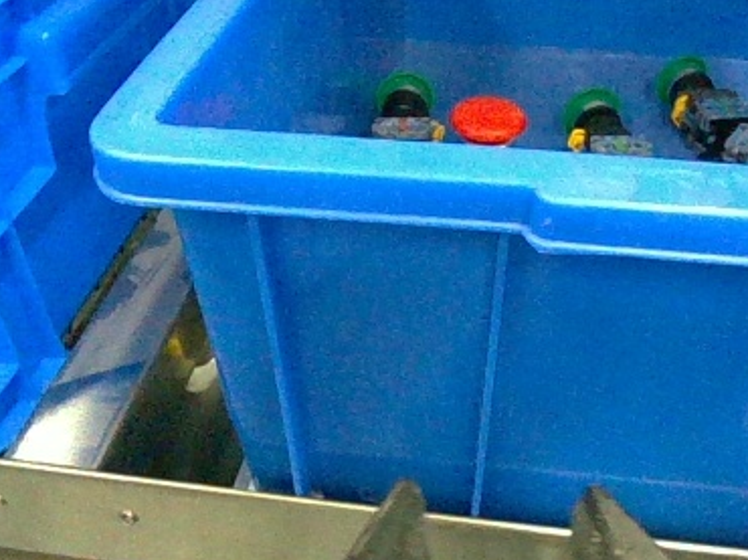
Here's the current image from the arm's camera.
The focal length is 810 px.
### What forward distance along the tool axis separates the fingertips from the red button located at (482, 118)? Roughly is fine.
17 in

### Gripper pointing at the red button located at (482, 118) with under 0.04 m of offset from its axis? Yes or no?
no

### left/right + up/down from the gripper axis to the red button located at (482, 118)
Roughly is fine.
right: 1 in / down: 3 in

